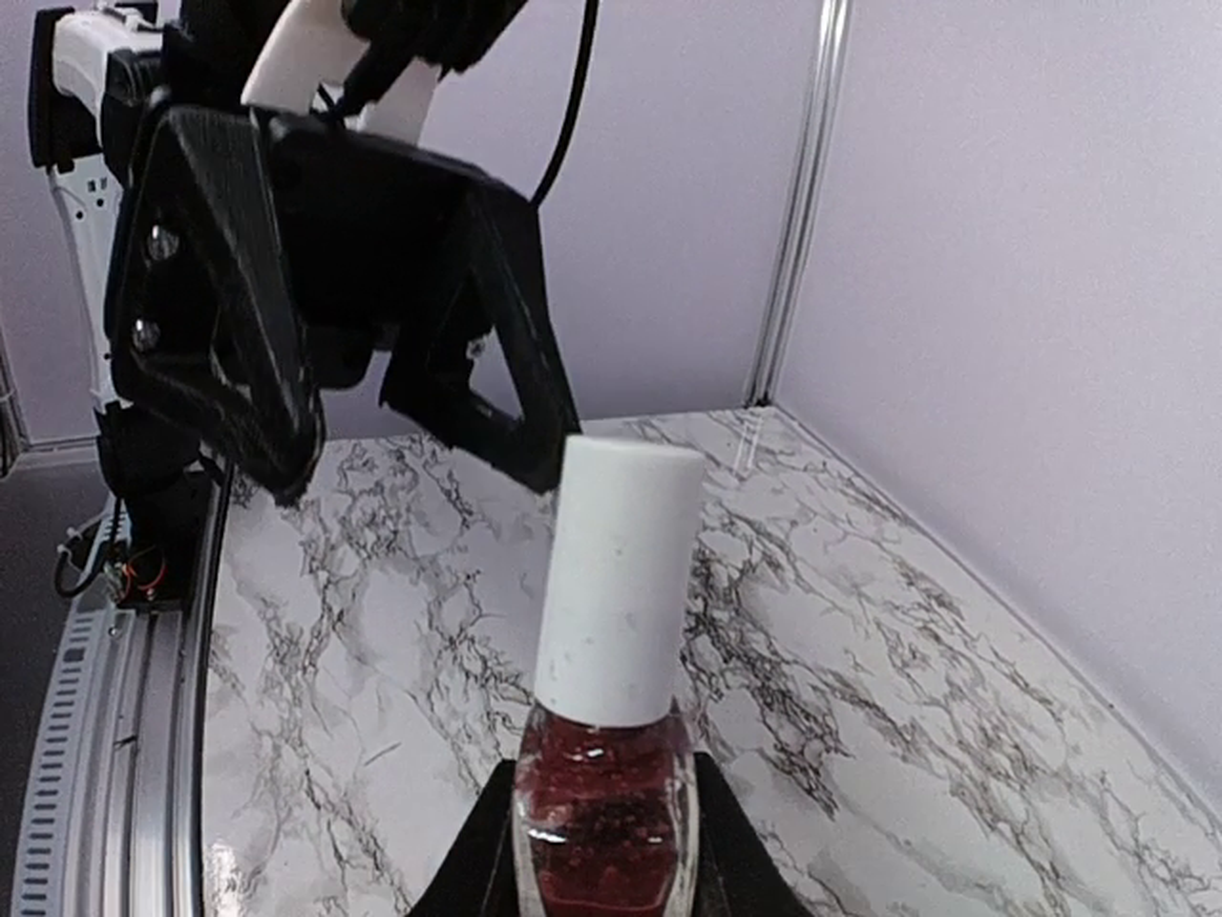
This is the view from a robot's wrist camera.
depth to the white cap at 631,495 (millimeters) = 64
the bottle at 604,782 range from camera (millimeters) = 64
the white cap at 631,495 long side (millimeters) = 29
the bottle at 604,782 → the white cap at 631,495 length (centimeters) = 3.1
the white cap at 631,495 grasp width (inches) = 0.6
